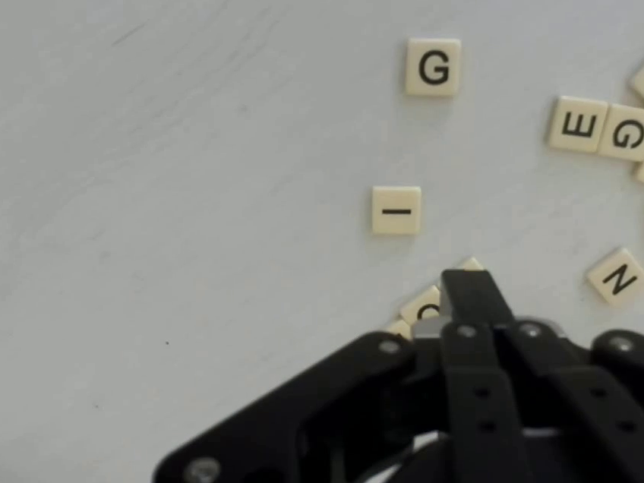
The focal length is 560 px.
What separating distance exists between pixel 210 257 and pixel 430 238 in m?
0.087

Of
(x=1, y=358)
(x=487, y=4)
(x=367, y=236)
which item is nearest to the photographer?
(x=487, y=4)

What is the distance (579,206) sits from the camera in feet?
0.682

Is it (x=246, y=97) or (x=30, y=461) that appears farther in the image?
(x=30, y=461)

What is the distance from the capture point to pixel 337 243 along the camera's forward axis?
21.9 centimetres

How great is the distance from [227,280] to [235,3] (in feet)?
0.337

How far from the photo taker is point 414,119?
0.657 feet

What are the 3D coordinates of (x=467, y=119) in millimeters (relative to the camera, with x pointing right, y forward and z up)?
(53, 199, 45)

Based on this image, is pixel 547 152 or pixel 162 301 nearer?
pixel 547 152

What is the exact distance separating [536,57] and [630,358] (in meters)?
0.121

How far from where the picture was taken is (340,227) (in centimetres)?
21.6

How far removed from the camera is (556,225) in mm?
211

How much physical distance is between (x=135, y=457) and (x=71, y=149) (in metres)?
0.139

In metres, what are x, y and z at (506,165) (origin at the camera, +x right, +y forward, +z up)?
(0.069, 0.204, 0.029)

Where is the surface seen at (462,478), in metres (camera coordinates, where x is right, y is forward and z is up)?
(0.019, 0.074, -0.032)

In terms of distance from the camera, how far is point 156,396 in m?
0.247

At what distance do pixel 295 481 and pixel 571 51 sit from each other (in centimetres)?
17.2

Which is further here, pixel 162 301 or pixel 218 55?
pixel 162 301

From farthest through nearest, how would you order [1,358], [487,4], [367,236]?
[1,358] > [367,236] > [487,4]

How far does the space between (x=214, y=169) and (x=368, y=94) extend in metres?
0.063

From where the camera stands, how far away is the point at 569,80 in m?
0.193

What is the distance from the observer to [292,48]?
0.639 ft

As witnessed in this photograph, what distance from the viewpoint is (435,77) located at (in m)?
0.192
